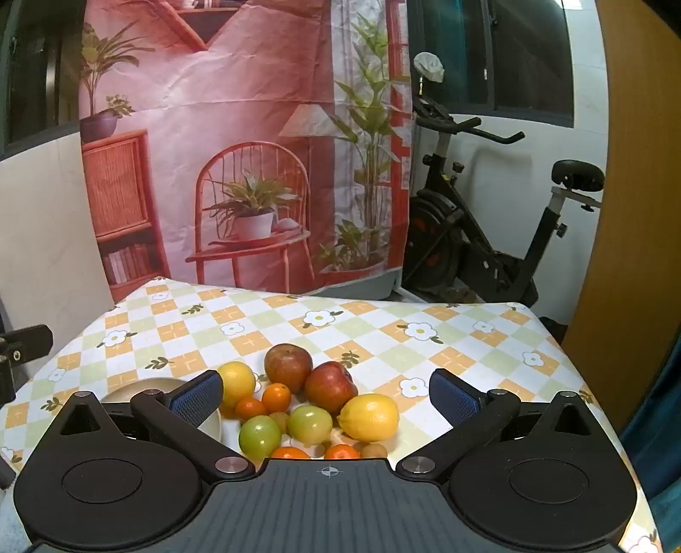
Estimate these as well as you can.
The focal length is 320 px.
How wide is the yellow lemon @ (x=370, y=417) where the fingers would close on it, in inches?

2.6

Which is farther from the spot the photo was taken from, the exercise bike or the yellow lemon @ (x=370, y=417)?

exercise bike

